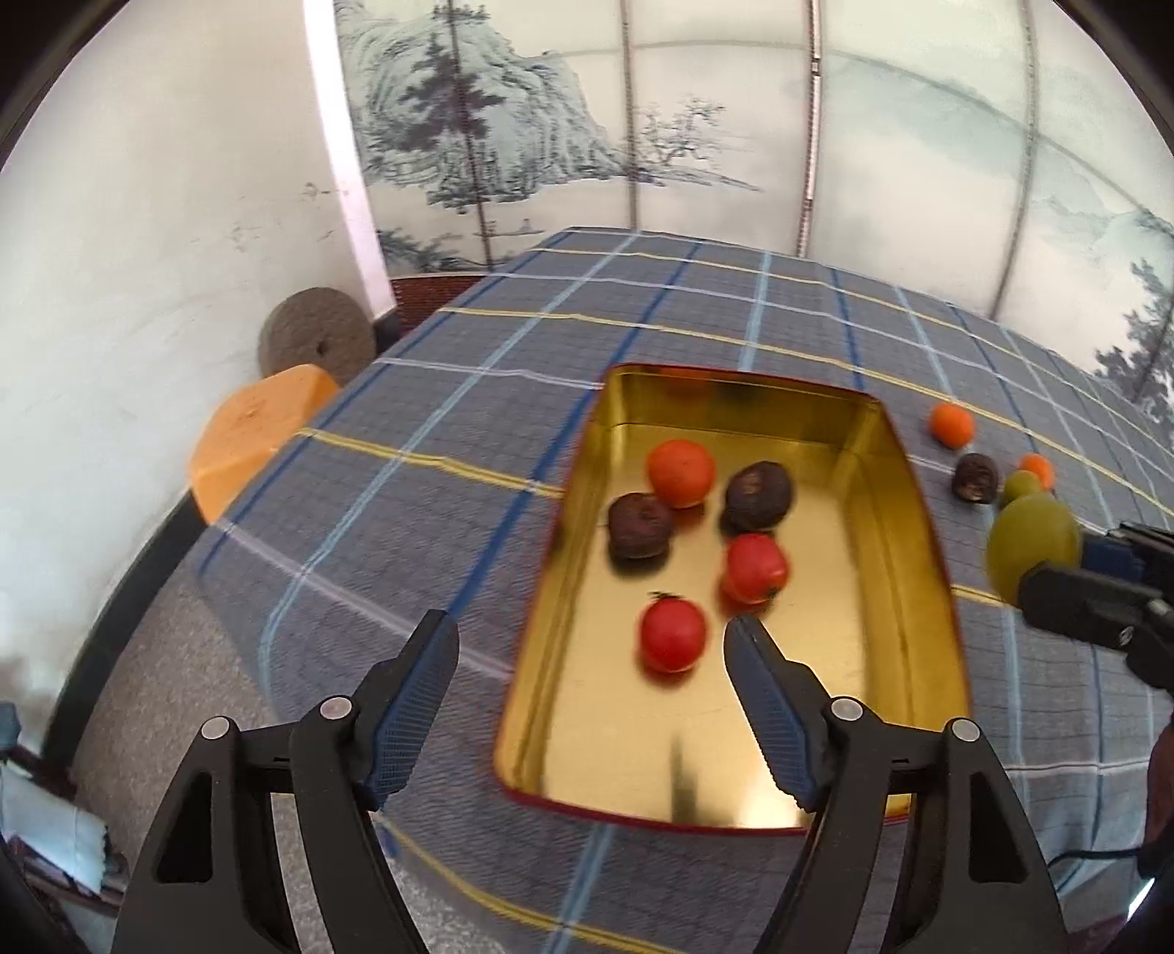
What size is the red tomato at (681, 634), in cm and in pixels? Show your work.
Physical span ~ 2.8 cm
Edges: (639, 634), (706, 634)
Apparent span = 706 - 639 = 67 px
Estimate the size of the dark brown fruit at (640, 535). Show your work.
Physical span ~ 3.3 cm
Edges: (638, 492), (642, 559)
Apparent span = sqrt((642 - 638)**2 + (559 - 492)**2) = 67 px
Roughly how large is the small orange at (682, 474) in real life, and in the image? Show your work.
Physical span ~ 3.7 cm
Edges: (671, 440), (693, 506)
Apparent span = sqrt((693 - 671)**2 + (506 - 440)**2) = 70 px
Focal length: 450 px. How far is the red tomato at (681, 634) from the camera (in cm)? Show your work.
Depth = focal length * physical span / apparent span = 450 * 2.8 / 67 = 18.8 cm
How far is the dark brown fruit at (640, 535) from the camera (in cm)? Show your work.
Depth = focal length * physical span / apparent span = 450 * 3.3 / 67 = 22.2 cm
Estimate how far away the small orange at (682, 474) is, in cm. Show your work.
Depth = focal length * physical span / apparent span = 450 * 3.7 / 70 = 23.8 cm
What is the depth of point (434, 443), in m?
0.304
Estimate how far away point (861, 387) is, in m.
0.327
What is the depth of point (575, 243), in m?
0.611
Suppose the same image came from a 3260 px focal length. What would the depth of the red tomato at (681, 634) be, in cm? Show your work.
Depth = focal length * physical span / apparent span = 3260 * 2.8 / 67 = 136.2 cm
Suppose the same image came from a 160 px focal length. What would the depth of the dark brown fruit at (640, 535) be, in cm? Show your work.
Depth = focal length * physical span / apparent span = 160 * 3.3 / 67 = 7.9 cm
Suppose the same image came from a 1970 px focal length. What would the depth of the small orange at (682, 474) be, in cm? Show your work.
Depth = focal length * physical span / apparent span = 1970 * 3.7 / 70 = 104.1 cm
